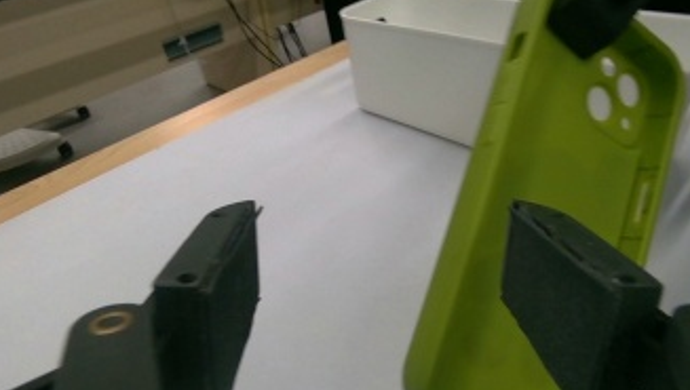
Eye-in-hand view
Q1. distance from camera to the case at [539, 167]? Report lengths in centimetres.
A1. 15.8 centimetres

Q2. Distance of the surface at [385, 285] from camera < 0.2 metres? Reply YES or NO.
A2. NO

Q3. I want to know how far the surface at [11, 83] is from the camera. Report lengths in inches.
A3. 48.1 inches

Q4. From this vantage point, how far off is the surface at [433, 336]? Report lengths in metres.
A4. 0.127 metres

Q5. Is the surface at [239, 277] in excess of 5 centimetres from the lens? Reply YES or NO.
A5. YES

